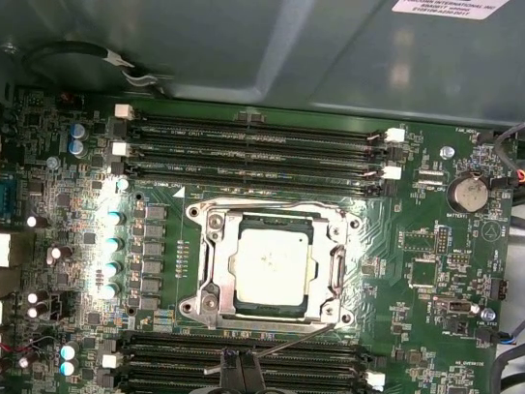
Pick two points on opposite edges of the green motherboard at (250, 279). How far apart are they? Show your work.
True size ≈ 28.7 cm
Opposite edges: (24, 267), (503, 294)
Size in pixels = sqrt((503 - 24)^2 + (294 - 267)^2) = 480 px
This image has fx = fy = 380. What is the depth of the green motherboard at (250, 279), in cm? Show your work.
Distance = focal length * true size / size in pixels = 380 * 28.7 / 480 = 22.7 cm
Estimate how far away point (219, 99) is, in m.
0.222
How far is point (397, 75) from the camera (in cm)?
17.0
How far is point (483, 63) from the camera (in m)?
0.153
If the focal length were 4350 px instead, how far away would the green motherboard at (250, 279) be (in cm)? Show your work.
Distance = focal length * true size / size in pixels = 4350 * 28.7 / 480 = 260.1 cm
